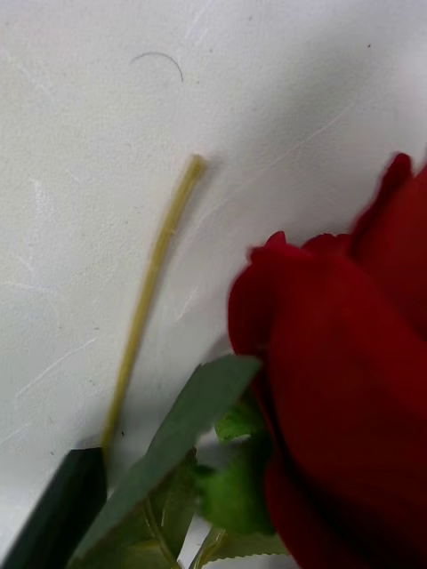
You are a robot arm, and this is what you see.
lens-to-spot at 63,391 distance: 3.7 inches.
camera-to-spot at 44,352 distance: 3.5 inches.
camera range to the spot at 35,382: 3.7 inches.
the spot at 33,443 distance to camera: 3.9 inches.
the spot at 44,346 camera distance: 3.5 inches.
